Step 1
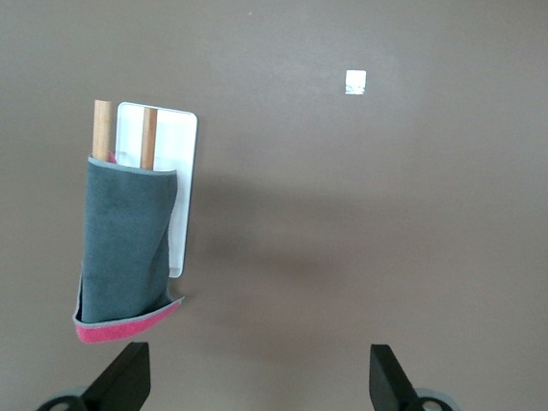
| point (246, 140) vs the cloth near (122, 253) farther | Point (246, 140). |
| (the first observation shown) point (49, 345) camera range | 59.8 cm. |
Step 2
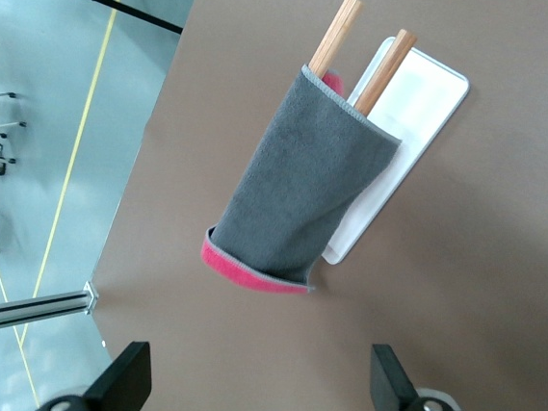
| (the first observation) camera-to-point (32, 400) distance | 62.2 cm. |
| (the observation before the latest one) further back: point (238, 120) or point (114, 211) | Point (238, 120). |
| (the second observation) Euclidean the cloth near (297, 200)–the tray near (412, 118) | 14.9 cm. |
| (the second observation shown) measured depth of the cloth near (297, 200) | 34.3 cm. |
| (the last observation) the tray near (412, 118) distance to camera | 37.5 cm. |
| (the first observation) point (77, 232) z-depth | 55.4 cm. |
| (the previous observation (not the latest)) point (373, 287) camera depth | 56.0 cm. |
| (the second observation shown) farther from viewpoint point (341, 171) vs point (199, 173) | Point (199, 173). |
